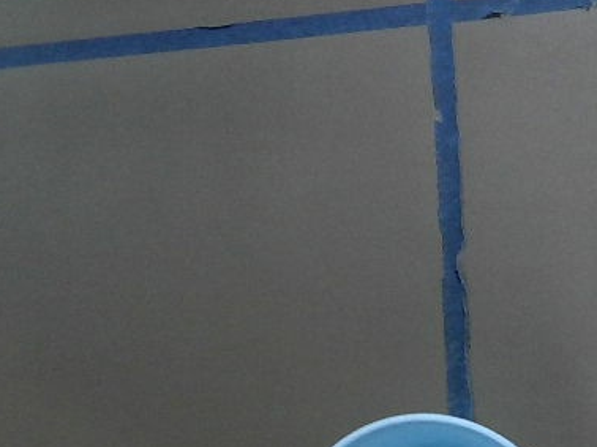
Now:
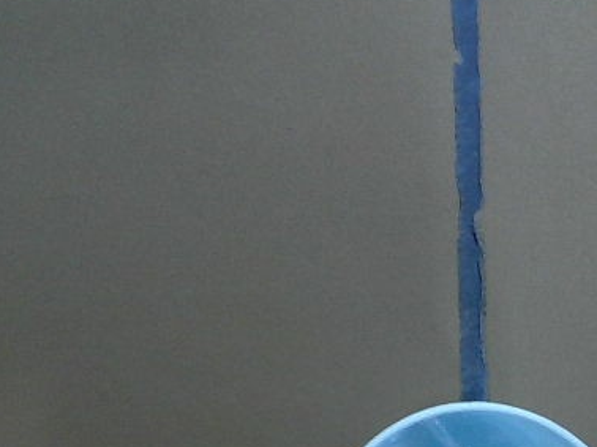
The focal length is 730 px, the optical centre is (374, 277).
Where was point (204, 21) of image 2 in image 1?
[216, 97]
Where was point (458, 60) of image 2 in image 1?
[439, 119]
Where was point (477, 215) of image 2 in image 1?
[459, 256]
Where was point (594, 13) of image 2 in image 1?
[561, 70]
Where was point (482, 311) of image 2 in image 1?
[467, 345]
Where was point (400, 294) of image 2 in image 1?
[390, 330]
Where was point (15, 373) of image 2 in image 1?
[49, 410]
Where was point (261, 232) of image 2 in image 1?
[264, 278]
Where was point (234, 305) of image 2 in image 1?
[241, 345]
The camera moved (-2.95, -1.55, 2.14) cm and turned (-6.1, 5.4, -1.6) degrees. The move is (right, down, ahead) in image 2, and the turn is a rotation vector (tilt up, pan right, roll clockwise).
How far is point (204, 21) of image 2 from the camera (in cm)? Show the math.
Same point in image 1: (216, 97)
Lens distortion: small
Corrected for the turn = (216, 97) rotated by (6.1, -5.4, 1.6) degrees = (142, 0)
Disparity in x = 142 - 204 = -62 px
Pixels from centre = 142 - 374 = -232 px
Depth = (focal length * move right - pixels from centre * move ahead) / disparity = (730 * (-2.95) - (-232) * 2.14) / (-62) = (-2153.5 - (-496.48)) / (-62) = -1657.02 / (-62) = 26.7 cm
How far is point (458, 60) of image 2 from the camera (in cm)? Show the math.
Same point in image 1: (439, 119)
Lens distortion: small
Corrected for the turn = (439, 119) rotated by (6.1, -5.4, 1.6) degrees = (376, 37)
Disparity in x = 376 - 458 = -82 px
Pixels from centre = 376 - 374 = 2 px
Depth = (focal length * move right - pixels from centre * move ahead) / disparity = (730 * (-2.95) - 2 * 2.14) / (-82) = (-2153.5 - 4.28) / (-82) = -2157.78 / (-82) = 26.3 cm
